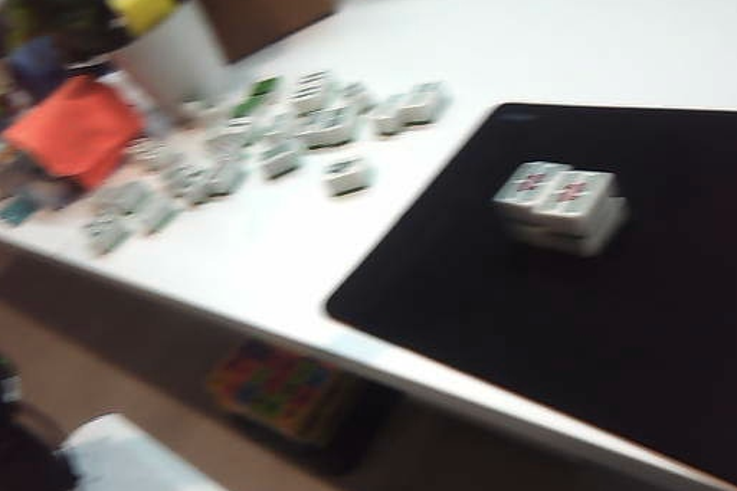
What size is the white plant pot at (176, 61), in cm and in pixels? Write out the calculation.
Physical size ≈ 12.6 cm
Opposite edges: (145, 90), (215, 40)
Size in the image = √((215 − 145)² + (90 − 40)²) = 86 px
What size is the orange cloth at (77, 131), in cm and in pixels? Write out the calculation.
Physical size ≈ 15.6 cm
Opposite edges: (43, 166), (116, 93)
Size in the image = √((116 − 43)² + (166 − 93)²) = 103 px
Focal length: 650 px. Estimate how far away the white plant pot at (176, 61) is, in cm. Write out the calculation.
Distance = focal length × physical size / size in the image = 650 × 12.6 / 86 = 95.2 cm
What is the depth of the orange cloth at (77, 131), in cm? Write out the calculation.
Distance = focal length × physical size / size in the image = 650 × 15.6 / 103 = 98.4 cm
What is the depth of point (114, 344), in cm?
217.3
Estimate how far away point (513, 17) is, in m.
0.755
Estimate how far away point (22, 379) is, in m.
2.277
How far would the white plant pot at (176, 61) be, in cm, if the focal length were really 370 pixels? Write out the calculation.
Distance = focal length × physical size / size in the image = 370 × 12.6 / 86 = 54.2 cm
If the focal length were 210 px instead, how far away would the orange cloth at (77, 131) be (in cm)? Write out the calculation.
Distance = focal length × physical size / size in the image = 210 × 15.6 / 103 = 31.8 cm
